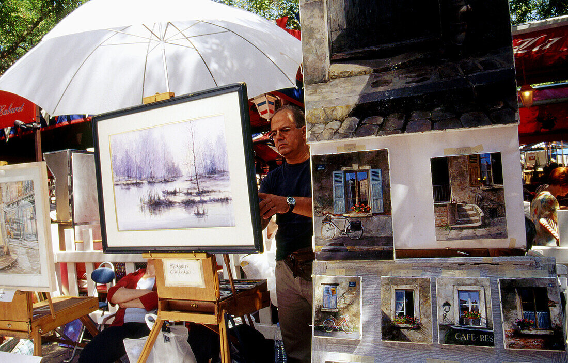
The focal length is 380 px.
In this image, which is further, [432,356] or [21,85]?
[21,85]

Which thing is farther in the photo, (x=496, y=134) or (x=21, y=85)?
(x=21, y=85)

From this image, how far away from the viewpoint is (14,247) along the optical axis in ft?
7.14

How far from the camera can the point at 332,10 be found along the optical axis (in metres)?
1.23

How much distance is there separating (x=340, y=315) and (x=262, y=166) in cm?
675

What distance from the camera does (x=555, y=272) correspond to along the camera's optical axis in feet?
3.40

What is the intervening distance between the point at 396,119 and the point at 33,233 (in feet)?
6.62

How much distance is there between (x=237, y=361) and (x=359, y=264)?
47.3 inches

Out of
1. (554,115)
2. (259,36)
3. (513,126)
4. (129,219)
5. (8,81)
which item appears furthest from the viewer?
(554,115)

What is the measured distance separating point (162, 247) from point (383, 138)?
3.49 ft

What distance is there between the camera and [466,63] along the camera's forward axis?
108 centimetres

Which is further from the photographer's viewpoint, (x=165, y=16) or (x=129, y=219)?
(x=129, y=219)

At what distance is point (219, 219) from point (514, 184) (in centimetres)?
102

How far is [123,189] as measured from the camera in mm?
1768

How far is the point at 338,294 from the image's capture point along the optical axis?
1205 millimetres

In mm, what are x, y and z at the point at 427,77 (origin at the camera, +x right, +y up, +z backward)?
(418, 304, -1116)

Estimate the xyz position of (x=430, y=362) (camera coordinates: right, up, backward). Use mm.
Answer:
(420, -520, -1100)

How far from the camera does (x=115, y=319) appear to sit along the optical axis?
245 centimetres

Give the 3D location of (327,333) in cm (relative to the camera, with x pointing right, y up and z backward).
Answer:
(13, -47, -119)

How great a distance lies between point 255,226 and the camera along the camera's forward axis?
4.74 feet

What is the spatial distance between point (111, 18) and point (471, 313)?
163 centimetres

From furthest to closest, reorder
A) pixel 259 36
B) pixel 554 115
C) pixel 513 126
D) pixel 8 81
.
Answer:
1. pixel 554 115
2. pixel 259 36
3. pixel 8 81
4. pixel 513 126

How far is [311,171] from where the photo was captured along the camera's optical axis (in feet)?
4.08
